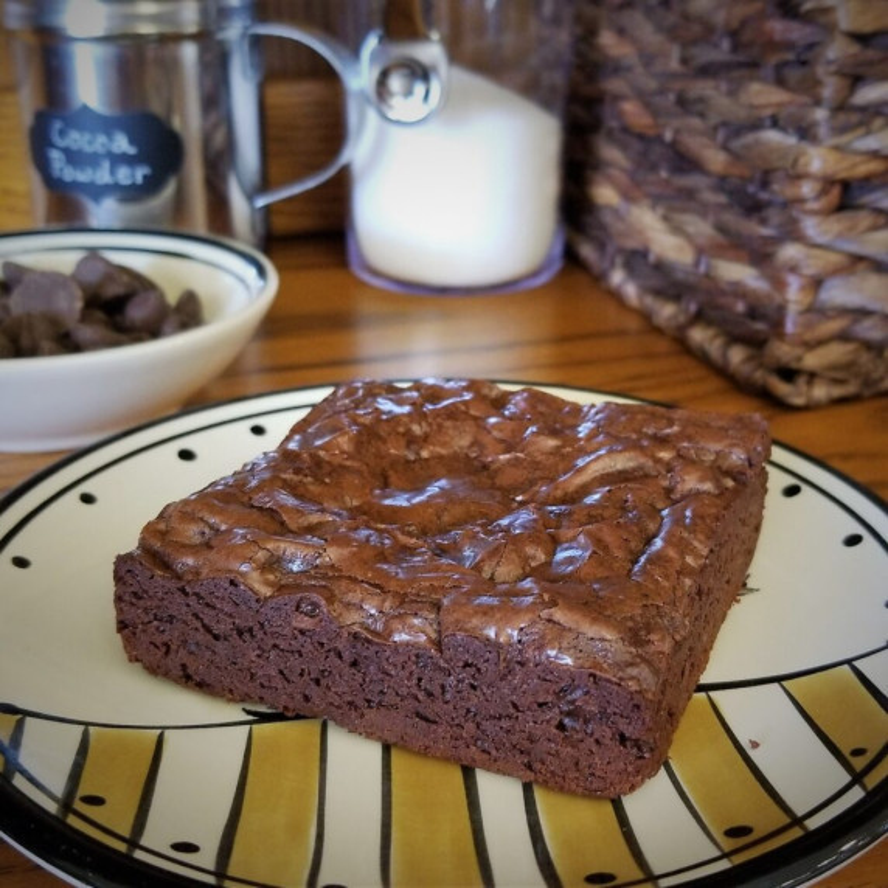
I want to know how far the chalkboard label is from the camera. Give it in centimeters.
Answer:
~57.5 cm
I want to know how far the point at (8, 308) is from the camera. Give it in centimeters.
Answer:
~52.1 cm
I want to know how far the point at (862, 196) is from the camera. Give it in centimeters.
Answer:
~50.3 cm
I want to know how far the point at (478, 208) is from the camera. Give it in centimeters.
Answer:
~59.8 cm
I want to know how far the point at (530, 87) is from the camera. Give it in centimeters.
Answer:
~60.3 cm
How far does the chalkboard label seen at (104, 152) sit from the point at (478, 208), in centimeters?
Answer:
~12.8 cm
